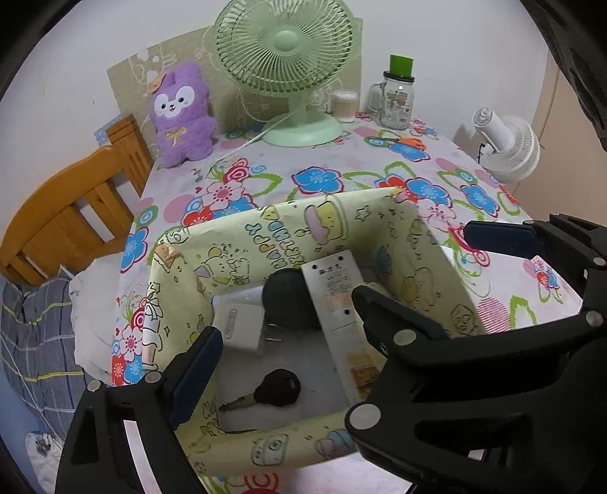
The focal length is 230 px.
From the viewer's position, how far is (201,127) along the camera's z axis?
36.7 centimetres

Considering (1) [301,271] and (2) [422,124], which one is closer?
(1) [301,271]

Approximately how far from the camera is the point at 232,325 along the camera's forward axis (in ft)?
0.594

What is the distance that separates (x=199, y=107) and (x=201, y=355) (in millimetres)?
462

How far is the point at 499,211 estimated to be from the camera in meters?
0.295

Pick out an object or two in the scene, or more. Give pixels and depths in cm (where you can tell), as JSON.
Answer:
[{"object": "black-headed metal key", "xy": [271, 391], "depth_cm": 16.5}, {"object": "mint-green desk fan", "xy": [288, 65], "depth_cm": 24.5}, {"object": "open yellow cartoon-print paper-covered box", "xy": [304, 220], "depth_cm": 17.3}, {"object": "white plug-in charger block", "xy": [243, 327], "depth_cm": 17.9}, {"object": "white floor fan", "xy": [508, 144]}, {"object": "green lid", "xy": [401, 66]}]

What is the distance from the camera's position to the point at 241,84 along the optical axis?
0.917 ft

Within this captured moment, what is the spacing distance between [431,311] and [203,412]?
6.99 inches

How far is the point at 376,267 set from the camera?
218 mm

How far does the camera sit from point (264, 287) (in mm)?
191

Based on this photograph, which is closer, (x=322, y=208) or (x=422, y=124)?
(x=322, y=208)

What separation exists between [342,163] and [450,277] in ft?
0.971

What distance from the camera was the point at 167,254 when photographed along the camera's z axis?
152 mm

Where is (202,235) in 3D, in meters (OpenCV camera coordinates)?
(-0.076, -0.022, 0.159)

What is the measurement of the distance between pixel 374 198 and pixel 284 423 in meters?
0.193

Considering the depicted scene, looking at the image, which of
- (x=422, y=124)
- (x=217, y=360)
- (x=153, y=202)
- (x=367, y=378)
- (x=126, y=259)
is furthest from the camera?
(x=422, y=124)

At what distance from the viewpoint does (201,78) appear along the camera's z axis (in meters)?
0.322

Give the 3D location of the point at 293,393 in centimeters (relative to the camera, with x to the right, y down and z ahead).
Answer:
(-0.9, 10.1, 16.5)
